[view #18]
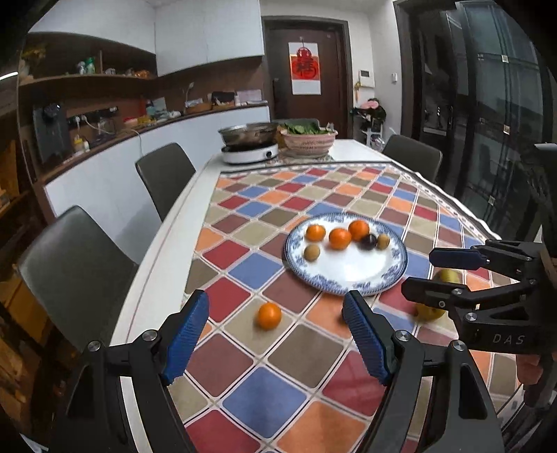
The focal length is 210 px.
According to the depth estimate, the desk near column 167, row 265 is 0.373 m from the camera.
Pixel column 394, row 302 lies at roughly 0.268 m from the camera.
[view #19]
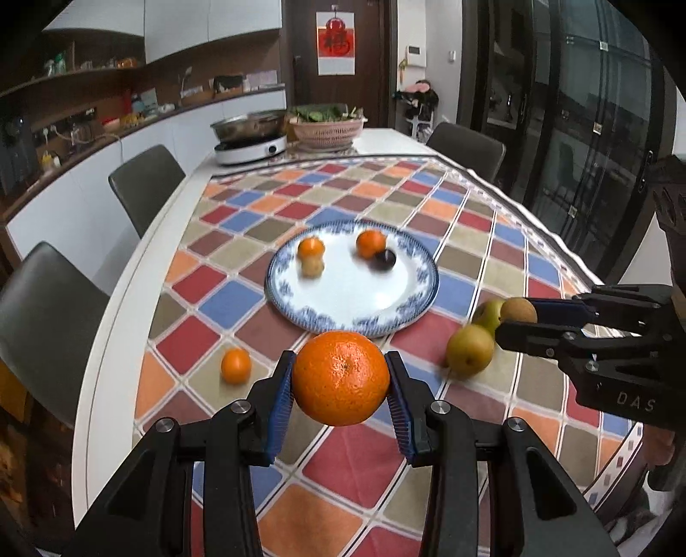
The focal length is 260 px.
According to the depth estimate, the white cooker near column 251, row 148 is 0.677 m from the camera.
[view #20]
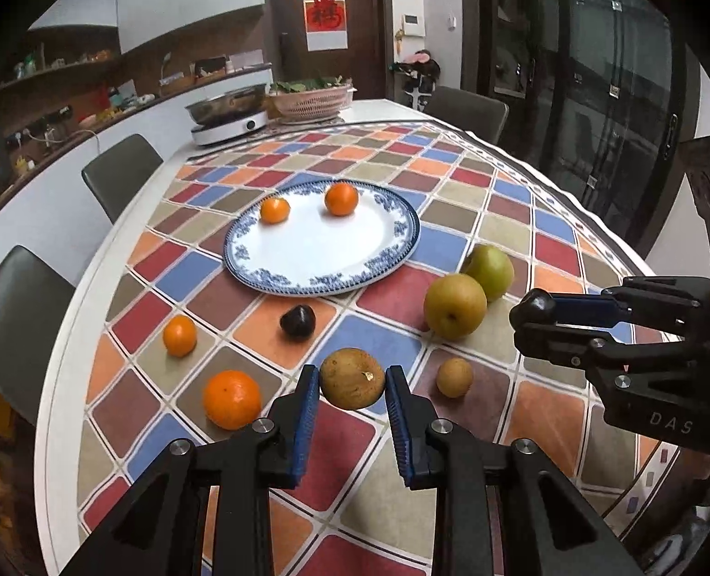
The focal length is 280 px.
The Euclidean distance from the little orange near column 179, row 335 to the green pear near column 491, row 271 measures 0.257 m.
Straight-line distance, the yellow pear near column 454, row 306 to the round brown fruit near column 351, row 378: 0.107 m.
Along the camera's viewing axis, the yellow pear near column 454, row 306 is 0.185 m out.
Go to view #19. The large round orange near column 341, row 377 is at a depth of 0.086 m.
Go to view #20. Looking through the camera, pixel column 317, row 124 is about 0.721 m away.
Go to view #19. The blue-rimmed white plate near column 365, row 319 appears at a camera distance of 0.280 m.
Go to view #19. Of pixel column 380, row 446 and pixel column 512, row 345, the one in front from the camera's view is pixel column 512, row 345.
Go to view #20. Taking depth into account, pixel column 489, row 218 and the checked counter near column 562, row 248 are 0.109 m apart.
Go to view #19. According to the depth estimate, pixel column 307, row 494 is 0.164 m from the camera.
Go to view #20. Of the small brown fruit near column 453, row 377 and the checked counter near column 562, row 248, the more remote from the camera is the checked counter.
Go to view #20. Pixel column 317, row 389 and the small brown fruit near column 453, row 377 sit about 0.101 m from each other.
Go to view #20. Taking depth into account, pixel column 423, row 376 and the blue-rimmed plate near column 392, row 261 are 0.111 m apart.
